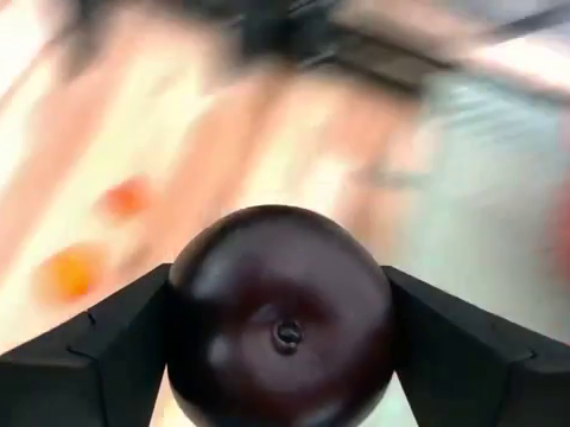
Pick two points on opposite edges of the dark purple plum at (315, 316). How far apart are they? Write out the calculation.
True size ≈ 4.9 cm
Edges: (173, 316), (393, 316)
Size in the image = 393 - 173 = 220 px
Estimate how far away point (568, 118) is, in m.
0.450
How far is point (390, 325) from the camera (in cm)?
8.4
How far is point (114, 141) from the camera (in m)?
0.374
